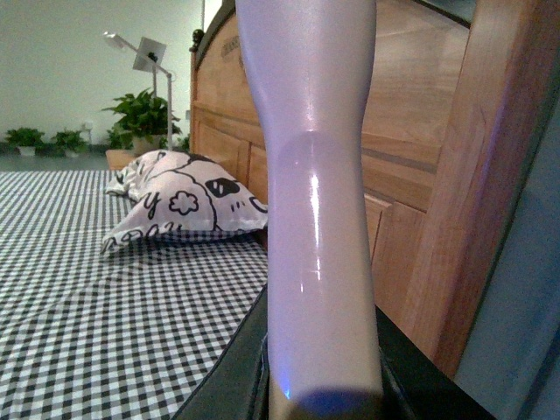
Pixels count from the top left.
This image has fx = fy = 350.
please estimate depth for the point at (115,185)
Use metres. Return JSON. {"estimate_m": 1.168}
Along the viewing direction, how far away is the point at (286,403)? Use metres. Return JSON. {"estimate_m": 0.066}
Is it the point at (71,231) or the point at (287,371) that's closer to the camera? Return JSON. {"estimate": "point at (287,371)"}
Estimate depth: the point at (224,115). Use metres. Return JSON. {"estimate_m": 1.138}
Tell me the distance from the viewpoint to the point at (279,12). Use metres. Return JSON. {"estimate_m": 0.093}
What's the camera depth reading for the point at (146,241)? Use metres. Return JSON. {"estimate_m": 0.870}
